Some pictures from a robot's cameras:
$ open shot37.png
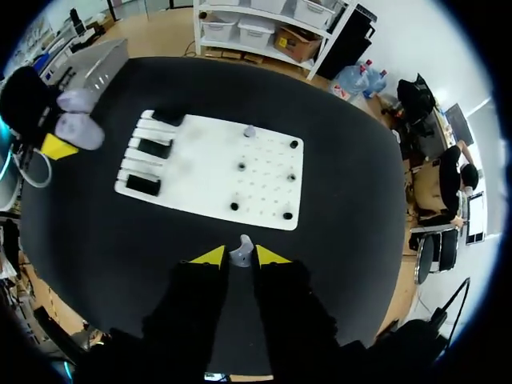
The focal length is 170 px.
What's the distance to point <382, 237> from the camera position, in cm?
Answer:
Point <382, 237> sits about 27.3 cm away.
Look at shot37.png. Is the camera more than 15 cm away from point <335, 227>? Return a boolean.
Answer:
True
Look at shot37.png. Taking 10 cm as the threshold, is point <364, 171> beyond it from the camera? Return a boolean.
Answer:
True
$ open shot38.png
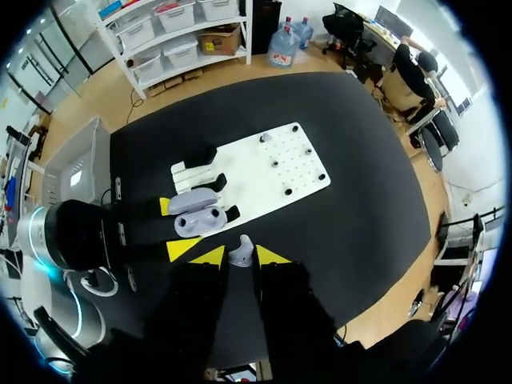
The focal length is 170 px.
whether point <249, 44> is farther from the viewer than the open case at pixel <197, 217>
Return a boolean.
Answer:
True
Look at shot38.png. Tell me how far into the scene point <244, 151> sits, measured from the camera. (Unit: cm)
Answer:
It's 33.5 cm away.
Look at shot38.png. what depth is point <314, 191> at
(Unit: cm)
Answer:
31.4 cm.
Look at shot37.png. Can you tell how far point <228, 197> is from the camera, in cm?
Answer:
Somewhere near 24.1 cm.
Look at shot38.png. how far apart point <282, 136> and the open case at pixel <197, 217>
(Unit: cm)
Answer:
roughly 26.8 cm
